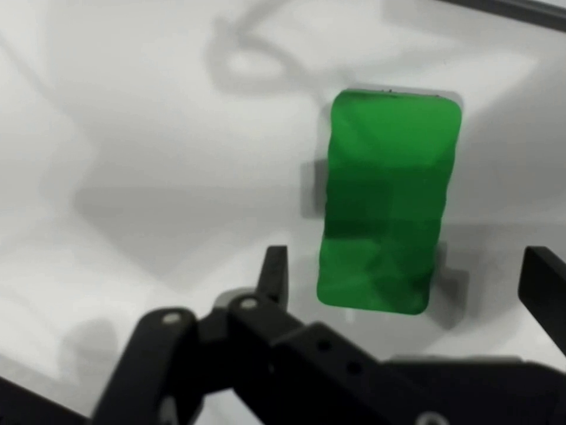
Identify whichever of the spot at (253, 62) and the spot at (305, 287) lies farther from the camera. The spot at (305, 287).
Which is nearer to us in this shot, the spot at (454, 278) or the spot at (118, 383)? The spot at (118, 383).
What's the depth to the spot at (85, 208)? 241 mm.
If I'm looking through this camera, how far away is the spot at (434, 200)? 189 mm.
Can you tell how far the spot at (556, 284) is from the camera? 128 mm.
